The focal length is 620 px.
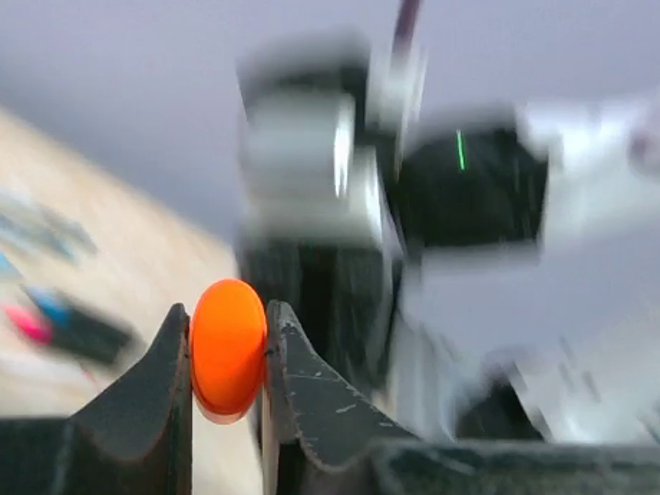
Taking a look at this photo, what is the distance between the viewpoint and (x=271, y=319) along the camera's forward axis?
0.136 meters

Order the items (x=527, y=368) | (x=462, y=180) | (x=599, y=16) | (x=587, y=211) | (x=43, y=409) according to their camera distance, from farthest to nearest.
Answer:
(x=599, y=16)
(x=527, y=368)
(x=43, y=409)
(x=587, y=211)
(x=462, y=180)

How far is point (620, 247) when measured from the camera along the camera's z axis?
2.468 feet

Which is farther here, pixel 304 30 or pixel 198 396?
pixel 304 30

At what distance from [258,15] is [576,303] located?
1.644 feet

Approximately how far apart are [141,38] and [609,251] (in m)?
0.590

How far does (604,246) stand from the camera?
755 millimetres

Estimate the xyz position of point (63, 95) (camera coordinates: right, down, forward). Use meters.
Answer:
(-0.336, -0.192, 0.738)

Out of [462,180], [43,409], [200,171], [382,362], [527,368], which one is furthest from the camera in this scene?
[200,171]

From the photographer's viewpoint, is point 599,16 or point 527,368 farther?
point 599,16

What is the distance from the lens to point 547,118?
0.361 meters

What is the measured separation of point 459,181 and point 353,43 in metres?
0.402

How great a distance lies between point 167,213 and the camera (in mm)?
705

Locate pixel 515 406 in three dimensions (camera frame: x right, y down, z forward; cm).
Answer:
(13.0, 11.4, 47.1)

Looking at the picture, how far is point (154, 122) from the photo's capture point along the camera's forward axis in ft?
2.426

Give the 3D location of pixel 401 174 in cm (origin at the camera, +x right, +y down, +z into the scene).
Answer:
(3.5, -3.8, 32.6)

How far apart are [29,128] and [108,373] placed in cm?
36.7

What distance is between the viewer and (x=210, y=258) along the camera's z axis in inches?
26.89

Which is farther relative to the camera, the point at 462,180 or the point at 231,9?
the point at 231,9

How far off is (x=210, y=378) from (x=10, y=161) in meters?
0.598

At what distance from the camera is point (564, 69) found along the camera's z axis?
2.194ft

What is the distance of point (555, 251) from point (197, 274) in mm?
416

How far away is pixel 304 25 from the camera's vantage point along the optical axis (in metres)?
0.674
